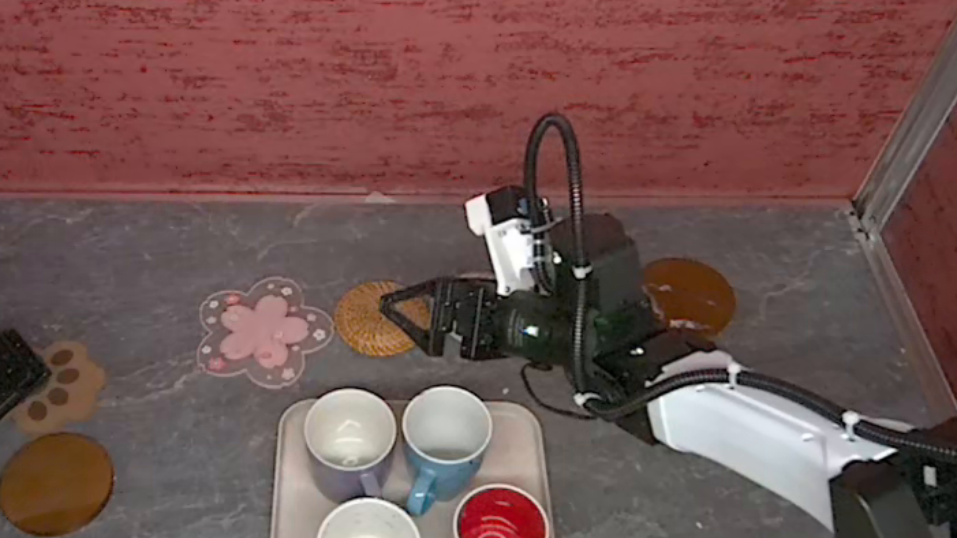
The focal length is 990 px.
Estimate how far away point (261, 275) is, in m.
1.161
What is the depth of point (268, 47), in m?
1.089
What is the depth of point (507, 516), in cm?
91.9
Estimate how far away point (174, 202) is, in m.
1.249
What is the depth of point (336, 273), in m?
1.170
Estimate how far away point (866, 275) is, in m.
1.192
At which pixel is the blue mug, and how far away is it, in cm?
(448, 430), 95.7 cm
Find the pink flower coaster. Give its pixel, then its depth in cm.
(264, 332), 111.3 cm
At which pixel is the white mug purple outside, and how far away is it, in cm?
(350, 433), 98.9 cm
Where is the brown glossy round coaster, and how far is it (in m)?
(688, 294), 1.136 m
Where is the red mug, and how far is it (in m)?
(501, 527), 0.934 m
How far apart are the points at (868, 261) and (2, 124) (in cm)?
107.0
